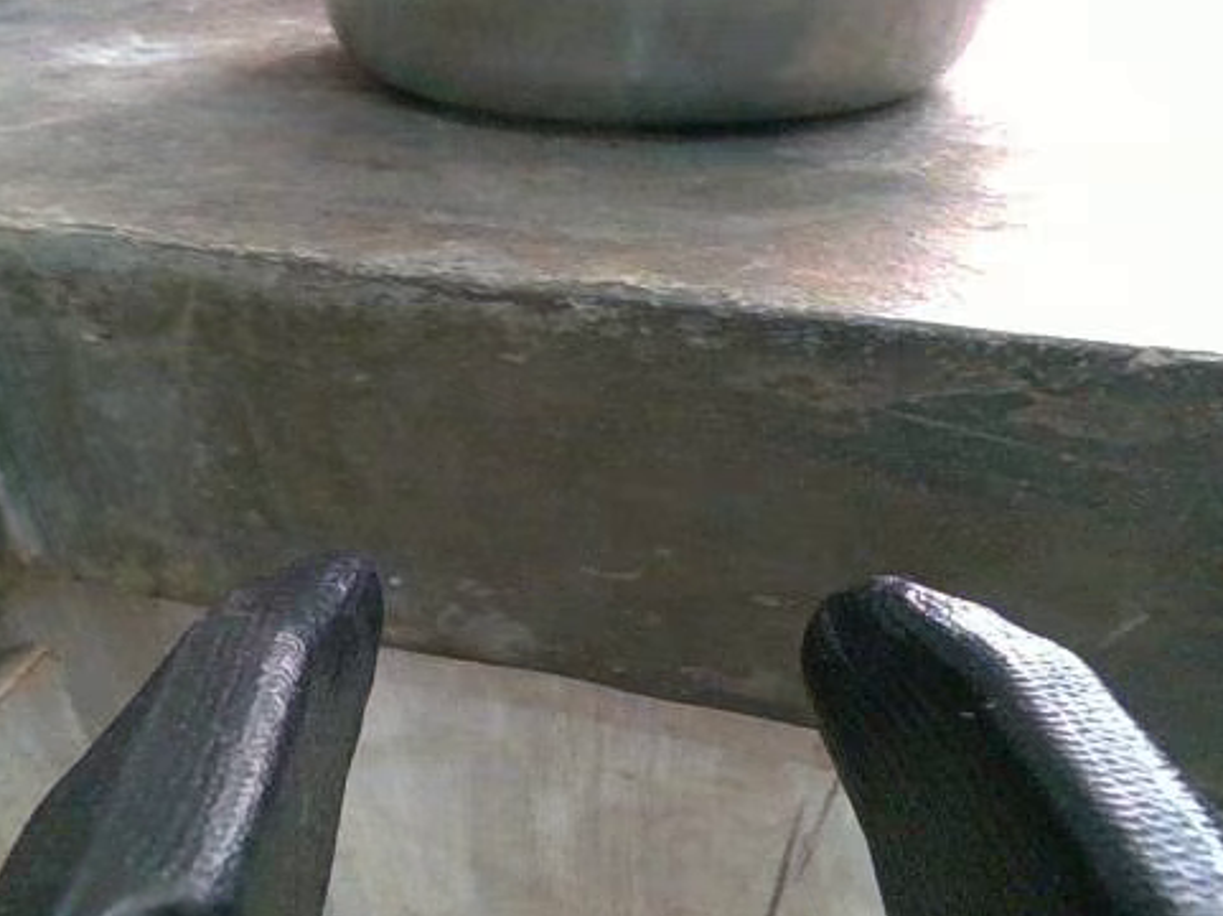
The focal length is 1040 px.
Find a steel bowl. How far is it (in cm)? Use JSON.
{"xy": [675, 24], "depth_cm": 17.6}
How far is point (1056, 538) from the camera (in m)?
0.143
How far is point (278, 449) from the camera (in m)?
0.174
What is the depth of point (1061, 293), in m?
0.140
